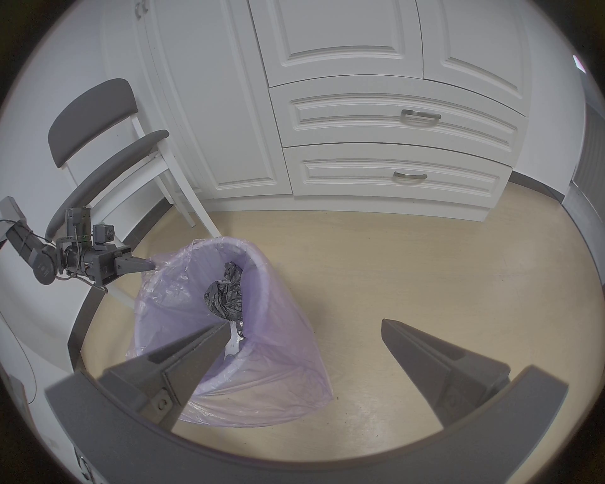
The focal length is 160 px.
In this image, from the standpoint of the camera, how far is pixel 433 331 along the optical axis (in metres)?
0.29

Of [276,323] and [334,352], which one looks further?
[334,352]

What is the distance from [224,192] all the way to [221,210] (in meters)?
0.15

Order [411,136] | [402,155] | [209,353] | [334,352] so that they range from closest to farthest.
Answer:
1. [209,353]
2. [334,352]
3. [411,136]
4. [402,155]

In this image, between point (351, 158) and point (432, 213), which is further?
point (432, 213)

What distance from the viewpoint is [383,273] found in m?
0.42

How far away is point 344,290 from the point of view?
410mm

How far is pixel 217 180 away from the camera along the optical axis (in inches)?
24.56

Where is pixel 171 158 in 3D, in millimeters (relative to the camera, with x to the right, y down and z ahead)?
(-315, -203, 302)

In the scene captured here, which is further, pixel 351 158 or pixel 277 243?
pixel 277 243

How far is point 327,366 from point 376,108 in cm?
62.3

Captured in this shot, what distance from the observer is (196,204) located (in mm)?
407

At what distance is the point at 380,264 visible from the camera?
0.44 metres

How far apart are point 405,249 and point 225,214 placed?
2.582 feet

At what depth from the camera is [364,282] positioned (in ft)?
1.36

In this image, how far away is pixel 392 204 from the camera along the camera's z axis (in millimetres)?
537

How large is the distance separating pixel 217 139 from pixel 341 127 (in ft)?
1.38

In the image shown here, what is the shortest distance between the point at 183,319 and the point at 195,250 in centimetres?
12.9

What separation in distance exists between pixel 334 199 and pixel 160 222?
109.2cm

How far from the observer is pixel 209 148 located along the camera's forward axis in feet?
1.67

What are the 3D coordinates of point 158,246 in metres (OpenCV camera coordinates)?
(-0.761, 0.024, 0.693)

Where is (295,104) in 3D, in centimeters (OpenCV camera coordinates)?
(-1.9, -37.2, 36.2)

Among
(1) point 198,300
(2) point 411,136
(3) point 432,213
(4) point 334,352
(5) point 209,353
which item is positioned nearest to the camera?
(5) point 209,353
